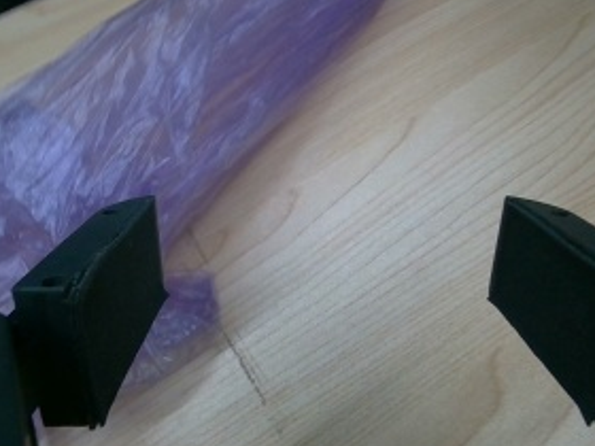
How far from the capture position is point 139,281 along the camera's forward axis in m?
0.087

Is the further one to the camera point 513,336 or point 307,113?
point 307,113

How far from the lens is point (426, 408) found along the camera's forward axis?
5.65 inches

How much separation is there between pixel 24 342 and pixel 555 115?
21.1cm

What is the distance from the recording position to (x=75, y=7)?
0.962 ft

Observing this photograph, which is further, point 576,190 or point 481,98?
point 481,98

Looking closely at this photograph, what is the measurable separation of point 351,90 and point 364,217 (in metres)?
0.073

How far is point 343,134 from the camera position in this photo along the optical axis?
0.207m

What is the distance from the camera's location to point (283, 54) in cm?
23.2

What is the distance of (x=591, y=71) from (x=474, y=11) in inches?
2.63

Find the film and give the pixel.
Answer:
(158,100)

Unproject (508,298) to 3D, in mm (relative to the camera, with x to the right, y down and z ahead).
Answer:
(43, 15, 95)

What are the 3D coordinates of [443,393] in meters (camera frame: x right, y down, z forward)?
(0.046, 0.054, 0.145)

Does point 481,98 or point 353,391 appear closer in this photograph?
point 353,391

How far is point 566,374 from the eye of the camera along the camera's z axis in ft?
0.261

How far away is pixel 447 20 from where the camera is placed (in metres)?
0.241

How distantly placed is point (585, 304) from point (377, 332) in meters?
0.089

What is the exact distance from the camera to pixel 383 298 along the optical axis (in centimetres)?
16.4
